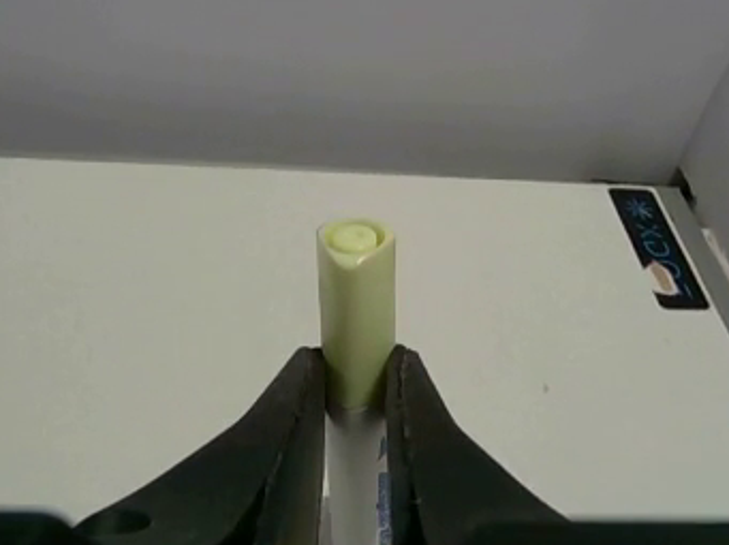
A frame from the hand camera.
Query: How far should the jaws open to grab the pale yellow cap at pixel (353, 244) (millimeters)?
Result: 12 mm
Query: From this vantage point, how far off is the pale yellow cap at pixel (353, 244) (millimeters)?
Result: 134 mm
